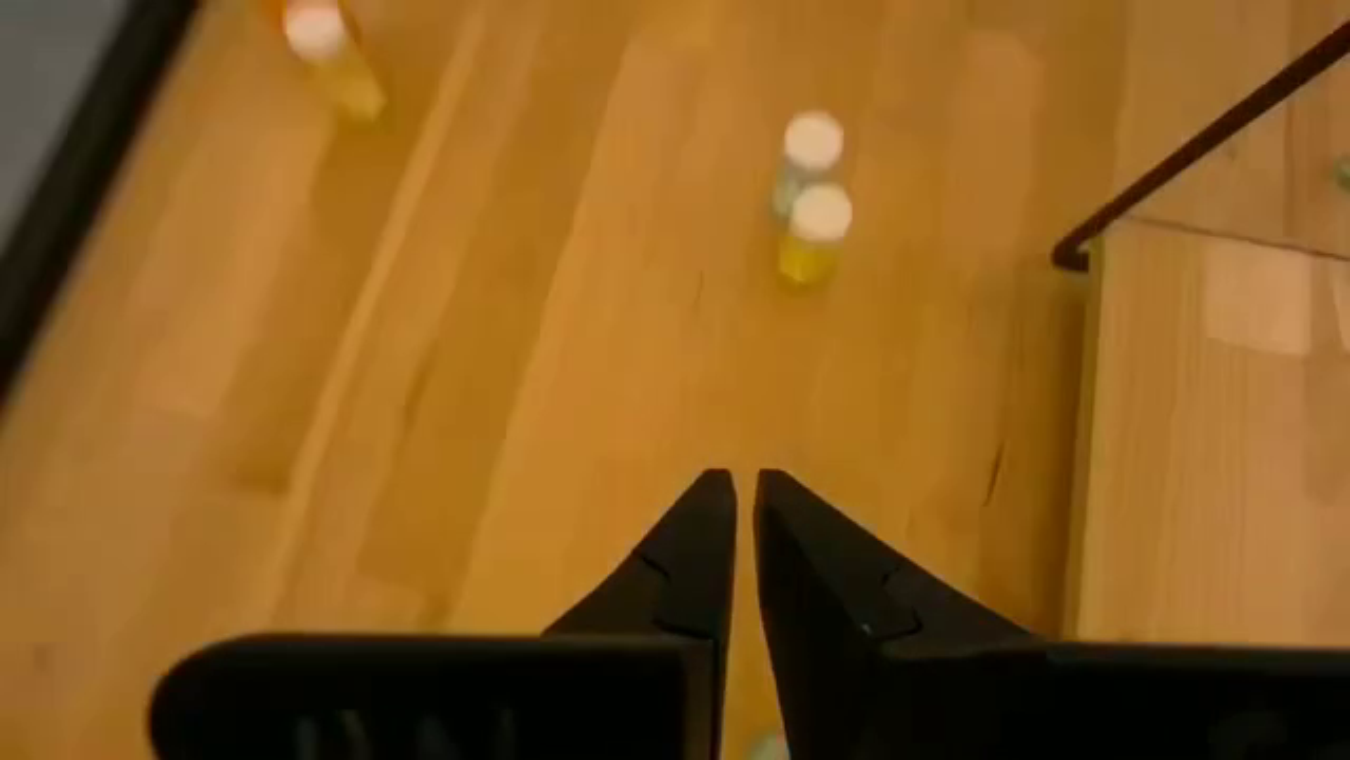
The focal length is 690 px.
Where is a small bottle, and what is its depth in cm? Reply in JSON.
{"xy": [823, 207], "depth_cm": 30.2}
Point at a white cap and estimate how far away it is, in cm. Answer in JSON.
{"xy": [813, 138], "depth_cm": 31.1}
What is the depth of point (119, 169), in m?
0.364
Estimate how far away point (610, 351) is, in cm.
35.0
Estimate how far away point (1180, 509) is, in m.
0.293
